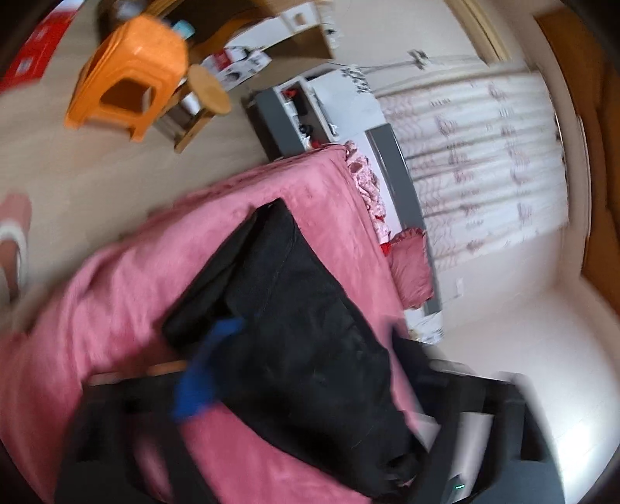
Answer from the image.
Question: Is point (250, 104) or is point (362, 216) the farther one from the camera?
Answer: point (250, 104)

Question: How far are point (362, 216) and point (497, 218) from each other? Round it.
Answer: about 5 feet

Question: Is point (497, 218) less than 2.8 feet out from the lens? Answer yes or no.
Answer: no

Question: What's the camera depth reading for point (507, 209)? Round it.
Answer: about 5 feet

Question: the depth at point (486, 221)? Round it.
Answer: about 6 feet

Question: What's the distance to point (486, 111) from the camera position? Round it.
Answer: about 4 feet

